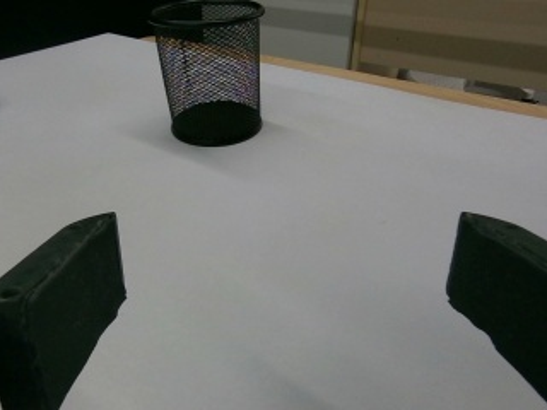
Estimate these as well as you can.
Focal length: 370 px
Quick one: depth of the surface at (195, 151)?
12 inches

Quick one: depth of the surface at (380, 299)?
7 inches

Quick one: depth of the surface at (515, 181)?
11 inches

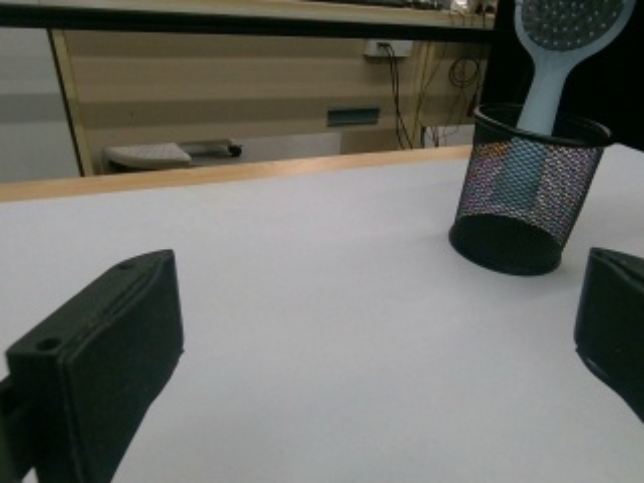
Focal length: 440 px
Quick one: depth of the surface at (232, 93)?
55 inches

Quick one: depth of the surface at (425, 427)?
7 inches

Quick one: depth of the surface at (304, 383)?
8 inches

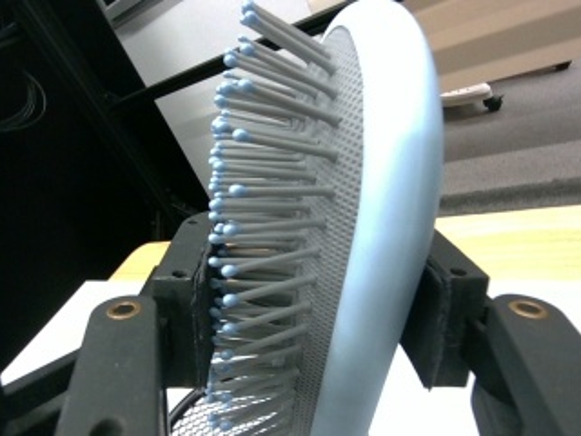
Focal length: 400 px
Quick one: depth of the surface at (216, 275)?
3 inches

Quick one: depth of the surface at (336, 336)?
3 inches

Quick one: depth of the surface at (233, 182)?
3 inches

